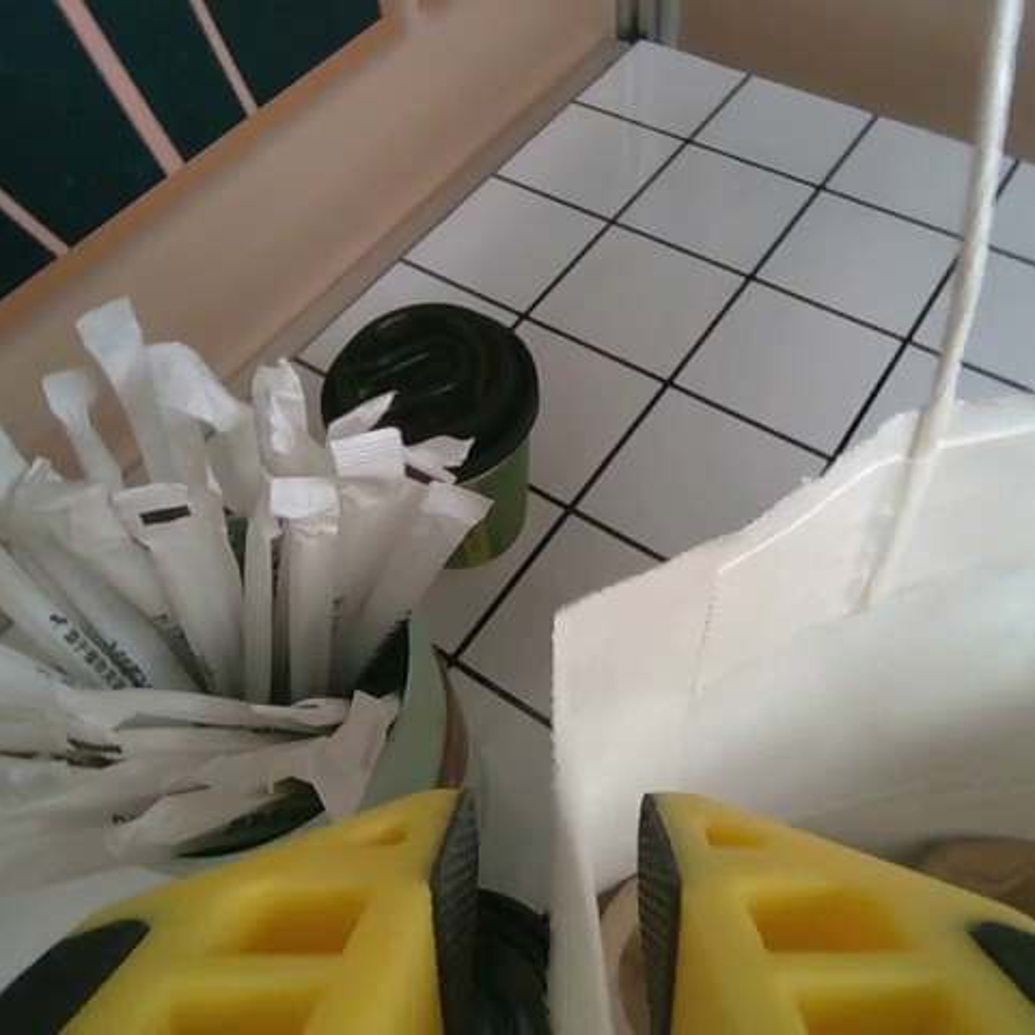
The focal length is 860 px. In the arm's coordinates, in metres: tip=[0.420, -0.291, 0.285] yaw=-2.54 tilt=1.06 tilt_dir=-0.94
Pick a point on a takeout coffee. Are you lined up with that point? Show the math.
Takeout coffee: pixel (432, 402)
Where the gripper would land, going straight down: (590, 1017)
Offset right in the image: about -0.054 m
Offset up in the image: about 0.199 m
Image right, in the arm's axes = (cos(yaw), sin(yaw)) = (cos(-2.54), sin(-2.54)) = (-0.824, -0.566)
Image up, in the arm's axes = (-sin(yaw), cos(yaw)) = (0.566, -0.824)
Move = offset right * image right + offset up * image up = -0.054 * (-0.824, -0.566) + 0.199 * (0.566, -0.824) = (0.157, -0.133) m
Goal = tip + move = (0.420, -0.291) + (0.157, -0.133) = (0.577, -0.424) m
Distance to move = sqrt(0.157^2 + (-0.133)^2) = 0.206 m
Lined up (within 0.02 m)? 0.206 >= 0.02, so no
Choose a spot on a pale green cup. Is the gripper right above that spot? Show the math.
Pale green cup: pixel (417, 734)
Where the gripper would land, going straight down: (590, 1017)
Offset right in the image: about -0.045 m
Offset up in the image: about 0.061 m
Image right, in the arm's axes = (cos(yaw), sin(yaw)) = (cos(-2.54), sin(-2.54)) = (-0.824, -0.566)
Image up, in the arm's axes = (-sin(yaw), cos(yaw)) = (0.566, -0.824)
Move = offset right * image right + offset up * image up = -0.045 * (-0.824, -0.566) + 0.061 * (0.566, -0.824) = (0.072, -0.025) m
Goal = tip + move = (0.420, -0.291) + (0.072, -0.025) = (0.492, -0.316) m
Distance to move = sqrt(0.072^2 + (-0.025)^2) = 0.076 m
Lined up (within 0.02 m)? 0.076 >= 0.02, so no
